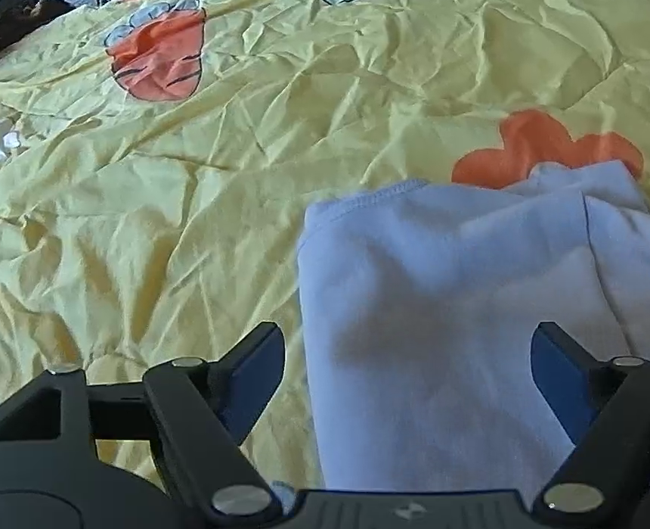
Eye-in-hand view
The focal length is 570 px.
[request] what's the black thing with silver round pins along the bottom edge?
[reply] a two-fingered gripper
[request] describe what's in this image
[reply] A black two-fingered gripper is over a folded pale lavender garment lying on a wrinkled yellow printed sheet.
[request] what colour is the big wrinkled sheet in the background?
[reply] yellow
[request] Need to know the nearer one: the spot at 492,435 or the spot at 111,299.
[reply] It looks like the spot at 492,435 is nearer.
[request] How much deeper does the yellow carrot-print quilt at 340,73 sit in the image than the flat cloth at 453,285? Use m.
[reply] Roughly 0.152 m farther from the camera.
